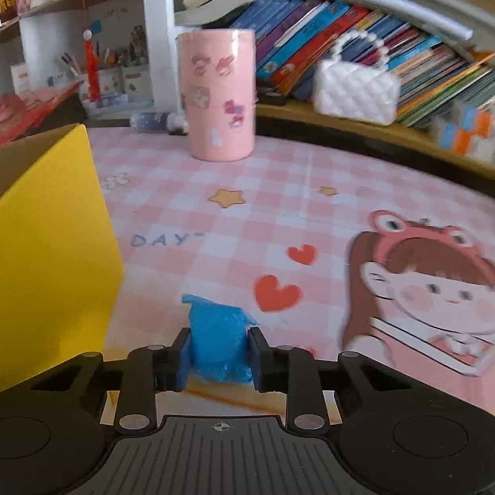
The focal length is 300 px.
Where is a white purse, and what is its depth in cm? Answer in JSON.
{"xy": [356, 91], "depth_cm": 33.6}
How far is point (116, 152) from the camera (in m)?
0.387
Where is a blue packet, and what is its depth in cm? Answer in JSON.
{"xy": [218, 338], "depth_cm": 13.3}
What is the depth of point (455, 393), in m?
0.138
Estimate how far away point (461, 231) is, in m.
0.257
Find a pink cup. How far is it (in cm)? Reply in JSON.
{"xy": [216, 95], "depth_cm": 29.0}
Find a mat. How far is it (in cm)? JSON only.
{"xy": [302, 195], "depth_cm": 29.4}
